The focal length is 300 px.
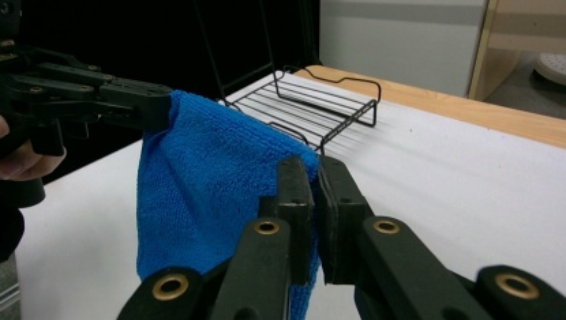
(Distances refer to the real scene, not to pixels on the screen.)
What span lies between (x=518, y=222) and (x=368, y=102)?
0.658ft

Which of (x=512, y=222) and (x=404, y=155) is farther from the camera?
(x=404, y=155)

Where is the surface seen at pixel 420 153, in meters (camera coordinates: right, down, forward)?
(0.163, -0.008, 0.350)

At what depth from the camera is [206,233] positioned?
17.4cm

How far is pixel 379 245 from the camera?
62mm

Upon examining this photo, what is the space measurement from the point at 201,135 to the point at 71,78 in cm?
9.9

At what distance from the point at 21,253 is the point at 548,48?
156.5 cm

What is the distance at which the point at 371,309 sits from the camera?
6.5 cm

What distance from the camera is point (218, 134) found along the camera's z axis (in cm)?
16.4

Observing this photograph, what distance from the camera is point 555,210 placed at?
260mm

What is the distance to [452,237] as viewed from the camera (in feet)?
0.842

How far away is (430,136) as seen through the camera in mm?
369

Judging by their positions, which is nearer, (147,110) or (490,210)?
(147,110)

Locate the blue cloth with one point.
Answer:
(205,195)

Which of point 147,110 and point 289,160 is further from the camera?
point 147,110

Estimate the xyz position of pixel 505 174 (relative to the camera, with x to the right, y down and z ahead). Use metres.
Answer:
(0.227, 0.015, 0.301)

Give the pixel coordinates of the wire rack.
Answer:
[314,106]

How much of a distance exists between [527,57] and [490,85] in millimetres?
443

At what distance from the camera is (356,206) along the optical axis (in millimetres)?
75
